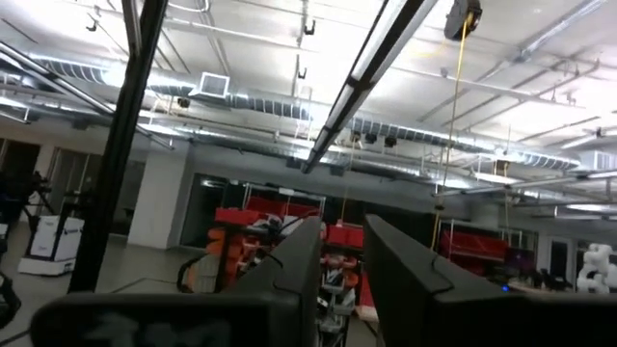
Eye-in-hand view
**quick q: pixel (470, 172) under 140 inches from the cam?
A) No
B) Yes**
A

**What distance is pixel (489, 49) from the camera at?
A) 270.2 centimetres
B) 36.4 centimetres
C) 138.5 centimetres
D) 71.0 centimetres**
A

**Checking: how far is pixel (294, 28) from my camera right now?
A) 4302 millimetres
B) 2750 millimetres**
B

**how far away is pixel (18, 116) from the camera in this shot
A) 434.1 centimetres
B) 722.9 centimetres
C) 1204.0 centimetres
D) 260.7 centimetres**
A

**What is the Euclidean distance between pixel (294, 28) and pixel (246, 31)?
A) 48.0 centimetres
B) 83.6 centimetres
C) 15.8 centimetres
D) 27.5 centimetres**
A

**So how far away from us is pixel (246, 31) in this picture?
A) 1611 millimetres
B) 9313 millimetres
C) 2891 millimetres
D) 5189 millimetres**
C

